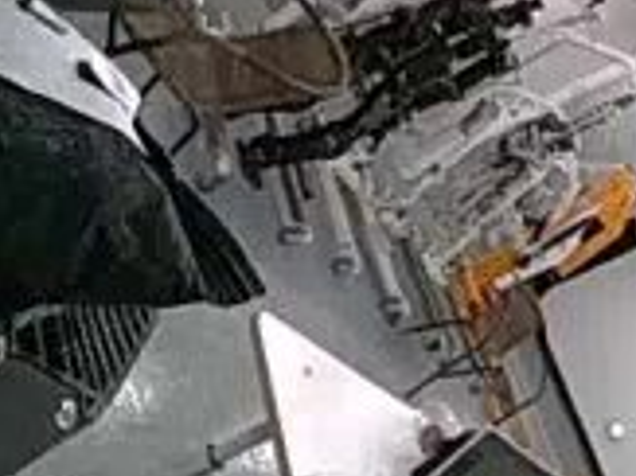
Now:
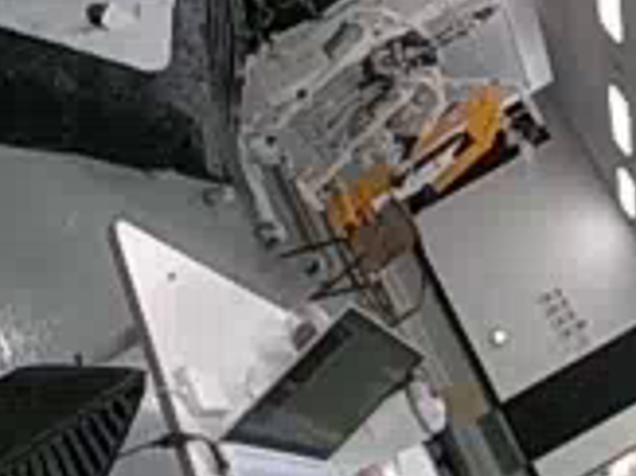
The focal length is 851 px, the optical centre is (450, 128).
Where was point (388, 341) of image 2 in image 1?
[523, 465]
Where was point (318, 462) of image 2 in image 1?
out of view
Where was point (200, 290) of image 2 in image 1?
[335, 388]
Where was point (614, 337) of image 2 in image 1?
out of view
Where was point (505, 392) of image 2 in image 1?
out of view
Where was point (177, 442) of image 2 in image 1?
out of view
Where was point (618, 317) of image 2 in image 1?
out of view
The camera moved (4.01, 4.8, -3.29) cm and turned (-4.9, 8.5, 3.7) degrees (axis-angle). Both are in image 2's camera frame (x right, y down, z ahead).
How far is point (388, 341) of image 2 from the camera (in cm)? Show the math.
Same point in image 1: (523, 465)
Lens distortion: small
Corrected for the turn = (523, 465) rotated by (4.9, -8.5, -3.7) degrees = (415, 381)
Parallax in y = 381 − 341 = 40 px
Pixels from centre = 381 − 128 = 253 px
Depth = (focal length × move down − pixels from centre × move ahead) ÷ parallax = (851 × 4.8 − 253 × (-3.29)) ÷ 40 = (4084.8 − (-832.37)) ÷ 40 = 4917.17 ÷ 40 = 122.9 cm
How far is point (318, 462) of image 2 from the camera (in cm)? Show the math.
Same point in image 1: out of view, so can't triangulate
Depth ≈ 129.3 cm
